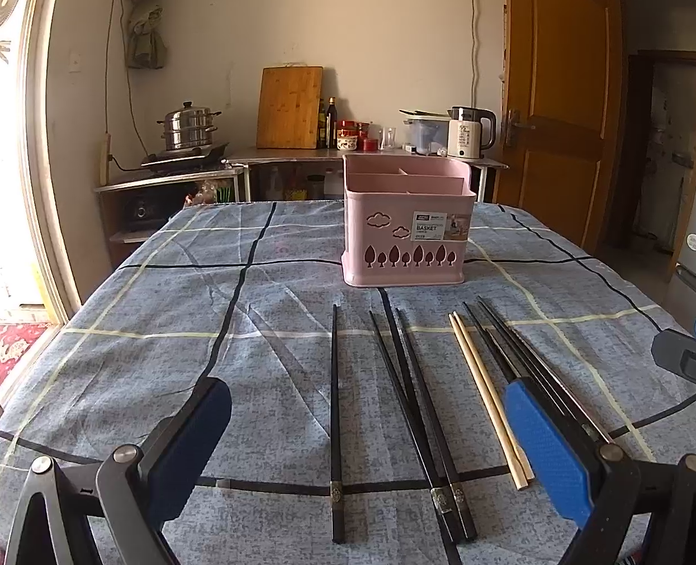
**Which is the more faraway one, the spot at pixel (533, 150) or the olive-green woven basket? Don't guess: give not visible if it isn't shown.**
not visible

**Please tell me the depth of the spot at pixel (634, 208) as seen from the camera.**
2.43 m from the camera.

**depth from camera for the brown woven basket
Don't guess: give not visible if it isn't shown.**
not visible

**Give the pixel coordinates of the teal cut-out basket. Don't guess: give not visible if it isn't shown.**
not visible

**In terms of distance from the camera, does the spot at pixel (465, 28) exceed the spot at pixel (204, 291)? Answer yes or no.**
yes

